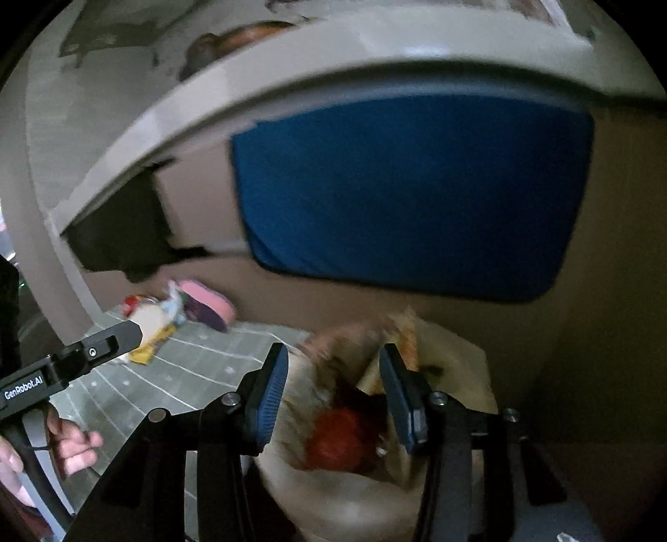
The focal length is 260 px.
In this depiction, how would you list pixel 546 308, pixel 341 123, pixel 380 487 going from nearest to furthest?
pixel 380 487
pixel 341 123
pixel 546 308

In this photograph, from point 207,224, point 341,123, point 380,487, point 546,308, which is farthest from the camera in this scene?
point 207,224

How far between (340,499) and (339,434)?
3.70 inches

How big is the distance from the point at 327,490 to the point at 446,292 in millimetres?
227

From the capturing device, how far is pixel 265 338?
1.176 ft

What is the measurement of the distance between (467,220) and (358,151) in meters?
0.118

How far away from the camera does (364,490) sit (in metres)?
0.144

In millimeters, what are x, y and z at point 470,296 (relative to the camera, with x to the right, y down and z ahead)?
(152, 16, 258)

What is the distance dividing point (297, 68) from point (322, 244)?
181mm

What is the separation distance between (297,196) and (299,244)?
0.182ft

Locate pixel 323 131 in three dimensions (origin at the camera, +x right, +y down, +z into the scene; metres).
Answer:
(-0.009, -0.136, 0.205)

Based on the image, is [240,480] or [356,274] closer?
[240,480]

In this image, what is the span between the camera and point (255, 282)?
34.5 centimetres

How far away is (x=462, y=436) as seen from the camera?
5.5 centimetres

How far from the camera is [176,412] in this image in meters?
0.256

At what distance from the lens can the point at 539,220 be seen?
18.3 cm

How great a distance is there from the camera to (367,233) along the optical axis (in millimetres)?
251

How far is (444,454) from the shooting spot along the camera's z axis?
0.167ft

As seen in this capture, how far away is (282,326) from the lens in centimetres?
37.6

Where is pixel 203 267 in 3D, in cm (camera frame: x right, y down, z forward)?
(-20.3, -2.3, 36.4)

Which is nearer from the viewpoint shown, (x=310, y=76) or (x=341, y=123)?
(x=310, y=76)

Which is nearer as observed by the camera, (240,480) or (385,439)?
(240,480)

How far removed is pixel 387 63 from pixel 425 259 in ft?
0.619
